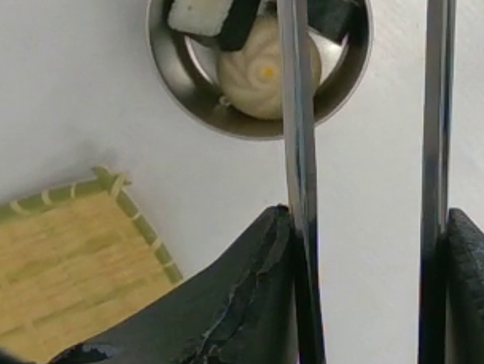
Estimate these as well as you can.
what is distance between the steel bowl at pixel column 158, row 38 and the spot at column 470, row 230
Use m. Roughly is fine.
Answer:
approx. 0.30 metres
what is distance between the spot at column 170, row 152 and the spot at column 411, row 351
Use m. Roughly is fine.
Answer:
approx. 0.21 metres
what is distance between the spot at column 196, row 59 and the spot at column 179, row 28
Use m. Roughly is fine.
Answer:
approx. 0.03 metres
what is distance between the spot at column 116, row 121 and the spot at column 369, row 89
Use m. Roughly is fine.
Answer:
approx. 0.15 metres
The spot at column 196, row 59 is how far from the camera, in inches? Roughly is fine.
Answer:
approx. 16 inches
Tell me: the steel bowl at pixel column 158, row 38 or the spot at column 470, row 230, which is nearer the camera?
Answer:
the spot at column 470, row 230
